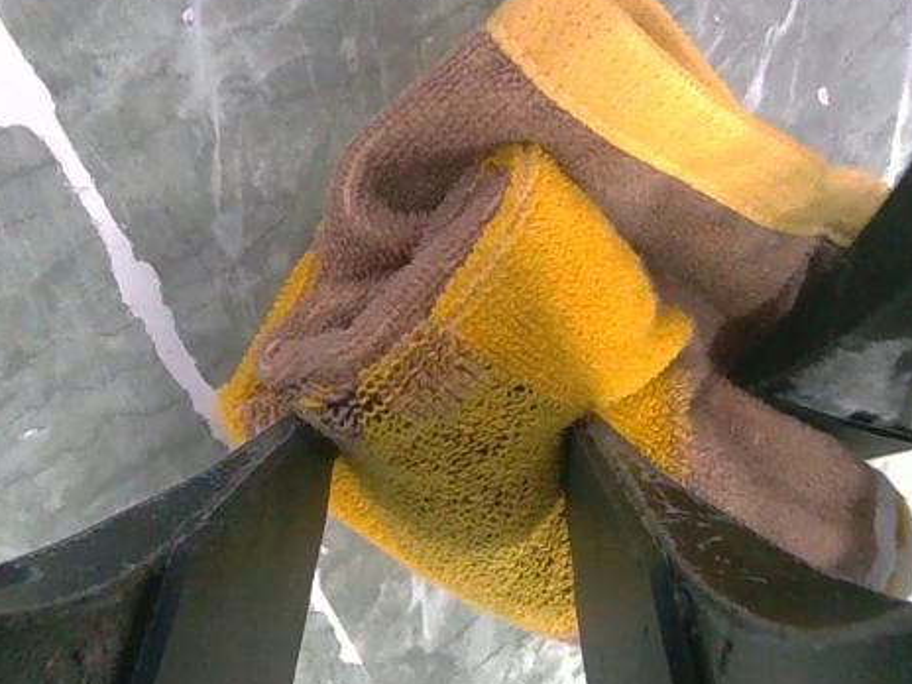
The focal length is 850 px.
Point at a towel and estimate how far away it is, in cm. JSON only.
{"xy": [578, 228], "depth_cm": 13.1}
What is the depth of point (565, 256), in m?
0.13
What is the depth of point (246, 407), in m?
0.14
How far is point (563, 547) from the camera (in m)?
0.15
